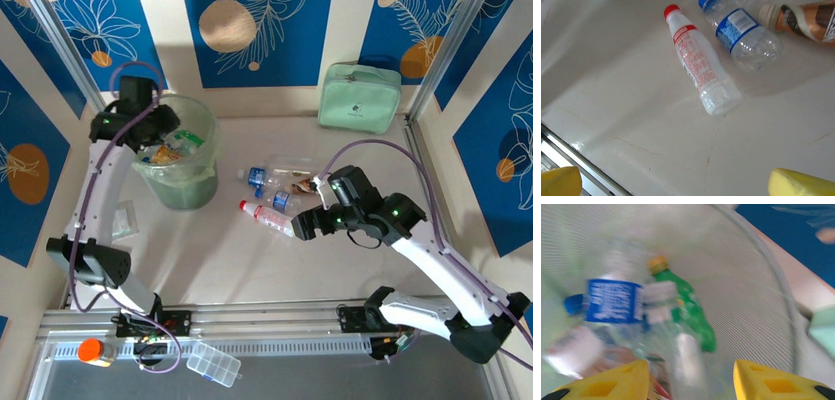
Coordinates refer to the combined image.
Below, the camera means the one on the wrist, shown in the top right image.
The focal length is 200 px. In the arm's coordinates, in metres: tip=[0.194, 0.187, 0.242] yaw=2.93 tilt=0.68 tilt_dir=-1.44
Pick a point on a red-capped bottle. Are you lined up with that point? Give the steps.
Red-capped bottle: pixel (699, 65)
Where the gripper would land if lowered straight down: (711, 150)
Offset right in the image ≈ -0.011 m
Offset up in the image ≈ 0.120 m
Image right, in the arm's axes = (cos(yaw), sin(yaw)) = (cos(2.93), sin(2.93)) = (-0.978, 0.210)
Image up, in the arm's axes = (-sin(yaw), cos(yaw)) = (-0.210, -0.978)
Move = offset right · image right + offset up · image up = -0.011 · (-0.978, 0.210) + 0.120 · (-0.210, -0.978) = (-0.014, -0.120) m
New position = tip + move = (0.194, 0.187) + (-0.014, -0.120) = (0.180, 0.067) m
Length of the move = √((-0.014)² + (-0.120)²) = 0.121 m
Lined up (within 0.02 m)? 0.121 ≥ 0.02, so no
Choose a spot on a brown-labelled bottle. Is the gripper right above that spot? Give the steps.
Brown-labelled bottle: pixel (807, 17)
Where the gripper would land if lowered straight down: (711, 150)
Offset right in the image ≈ 0.134 m
Offset up in the image ≈ 0.177 m
Image right, in the arm's axes = (cos(yaw), sin(yaw)) = (cos(2.93), sin(2.93)) = (-0.978, 0.210)
Image up, in the arm's axes = (-sin(yaw), cos(yaw)) = (-0.210, -0.978)
Move = offset right · image right + offset up · image up = 0.134 · (-0.978, 0.210) + 0.177 · (-0.210, -0.978) = (-0.168, -0.145) m
New position = tip + move = (0.194, 0.187) + (-0.168, -0.145) = (0.026, 0.042) m
Length of the move = √((-0.168)² + (-0.145)²) = 0.222 m
Lined up (within 0.02 m)? 0.222 ≥ 0.02, so no
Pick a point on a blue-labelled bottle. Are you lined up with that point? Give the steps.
Blue-labelled bottle: pixel (744, 32)
Where the gripper would land if lowered straight down: (711, 150)
Offset right in the image ≈ 0.052 m
Offset up in the image ≈ 0.161 m
Image right, in the arm's axes = (cos(yaw), sin(yaw)) = (cos(2.93), sin(2.93)) = (-0.978, 0.210)
Image up, in the arm's axes = (-sin(yaw), cos(yaw)) = (-0.210, -0.978)
Move = offset right · image right + offset up · image up = 0.052 · (-0.978, 0.210) + 0.161 · (-0.210, -0.978) = (-0.085, -0.147) m
New position = tip + move = (0.194, 0.187) + (-0.085, -0.147) = (0.109, 0.040) m
Length of the move = √((-0.085)² + (-0.147)²) = 0.170 m
Lined up (within 0.02 m)? 0.170 ≥ 0.02, so no
